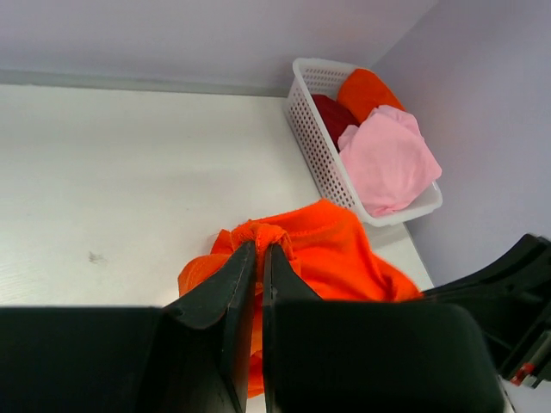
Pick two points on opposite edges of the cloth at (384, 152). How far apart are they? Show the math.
Actual span ≈ 18.3 cm
Endpoints: (367, 119), (410, 203)
Apparent span = √((410 - 367)² + (203 - 119)²) = 94 px
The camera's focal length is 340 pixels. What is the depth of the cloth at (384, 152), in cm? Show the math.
Distance = focal length × actual span / apparent span = 340 × 18.3 / 94 = 66.2 cm
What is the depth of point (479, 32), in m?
0.630
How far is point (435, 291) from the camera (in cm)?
27.3
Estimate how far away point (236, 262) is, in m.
0.116
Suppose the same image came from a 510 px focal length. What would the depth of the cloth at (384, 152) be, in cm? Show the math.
Distance = focal length × actual span / apparent span = 510 × 18.3 / 94 = 99.3 cm
